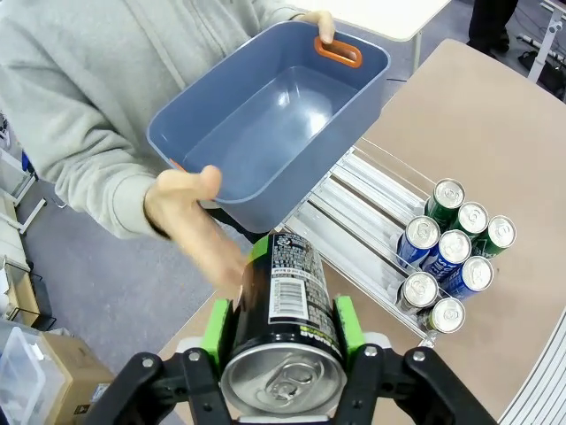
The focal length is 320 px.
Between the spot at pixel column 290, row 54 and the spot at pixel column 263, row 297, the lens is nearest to the spot at pixel column 263, row 297.
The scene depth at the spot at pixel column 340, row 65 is 17.7 in.
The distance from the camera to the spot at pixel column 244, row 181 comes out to 17.4 in.
